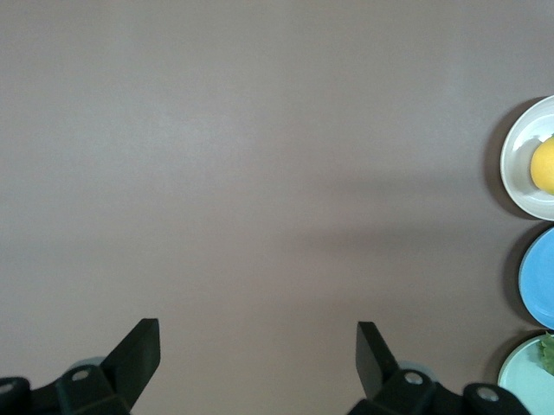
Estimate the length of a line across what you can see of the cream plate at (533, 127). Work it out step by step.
Real size: about 15.7 cm
Edges: (527, 111), (527, 211)
Size in pixels = 211 - 111 = 100 px
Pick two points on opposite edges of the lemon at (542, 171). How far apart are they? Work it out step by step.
Real size: about 7.1 cm
Edges: (542, 143), (542, 189)
Size in pixels = 189 - 143 = 46 px
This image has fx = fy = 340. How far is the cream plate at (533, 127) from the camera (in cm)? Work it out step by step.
Distance from the camera = focal length * real size / size in pixels = 340 * 15.7 / 100 = 53.4 cm
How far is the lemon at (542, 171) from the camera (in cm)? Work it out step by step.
Distance from the camera = focal length * real size / size in pixels = 340 * 7.1 / 46 = 52.5 cm
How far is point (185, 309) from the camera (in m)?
0.583
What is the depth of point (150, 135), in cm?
53.5
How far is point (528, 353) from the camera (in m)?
0.580
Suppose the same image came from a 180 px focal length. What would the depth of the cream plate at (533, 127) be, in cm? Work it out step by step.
Distance from the camera = focal length * real size / size in pixels = 180 * 15.7 / 100 = 28.3 cm
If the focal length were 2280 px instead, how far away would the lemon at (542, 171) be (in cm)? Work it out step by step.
Distance from the camera = focal length * real size / size in pixels = 2280 * 7.1 / 46 = 351.9 cm
